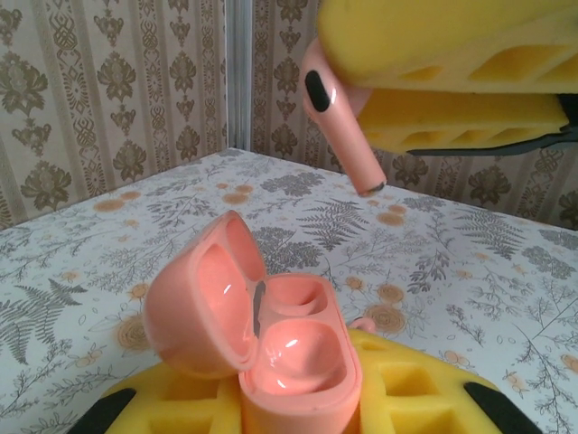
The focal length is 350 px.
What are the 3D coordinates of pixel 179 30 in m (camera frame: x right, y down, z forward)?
(-0.202, -0.335, 0.625)

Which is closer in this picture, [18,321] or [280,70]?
[18,321]

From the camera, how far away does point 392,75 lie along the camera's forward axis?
58 mm

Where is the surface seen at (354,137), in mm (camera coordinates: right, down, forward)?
(11, -14, 63)

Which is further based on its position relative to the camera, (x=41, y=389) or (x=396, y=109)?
(x=41, y=389)

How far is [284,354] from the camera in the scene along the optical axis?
0.067 metres

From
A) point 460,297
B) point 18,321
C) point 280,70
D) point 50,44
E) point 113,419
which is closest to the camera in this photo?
point 113,419

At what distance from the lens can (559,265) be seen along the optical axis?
44.0 cm

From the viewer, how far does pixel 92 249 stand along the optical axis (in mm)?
406

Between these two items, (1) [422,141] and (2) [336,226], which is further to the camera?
(2) [336,226]

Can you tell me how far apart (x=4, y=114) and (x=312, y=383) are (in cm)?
54.1

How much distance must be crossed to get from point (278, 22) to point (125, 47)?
30.5cm

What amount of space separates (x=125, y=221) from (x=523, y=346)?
47.0cm

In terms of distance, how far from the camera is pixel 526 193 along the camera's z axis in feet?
1.956

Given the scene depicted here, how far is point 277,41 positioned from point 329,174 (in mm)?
299

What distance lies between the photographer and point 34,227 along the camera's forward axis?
439mm

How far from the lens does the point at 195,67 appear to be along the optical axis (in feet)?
2.240

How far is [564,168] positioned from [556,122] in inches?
23.76

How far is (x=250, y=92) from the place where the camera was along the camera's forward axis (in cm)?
78.6

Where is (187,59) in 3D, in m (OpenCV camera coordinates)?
(-0.197, -0.298, 0.659)

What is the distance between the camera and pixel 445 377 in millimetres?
63

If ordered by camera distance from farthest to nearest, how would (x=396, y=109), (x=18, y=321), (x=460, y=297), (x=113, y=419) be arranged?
(x=460, y=297) > (x=18, y=321) > (x=396, y=109) > (x=113, y=419)

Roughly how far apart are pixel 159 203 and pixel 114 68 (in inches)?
8.89
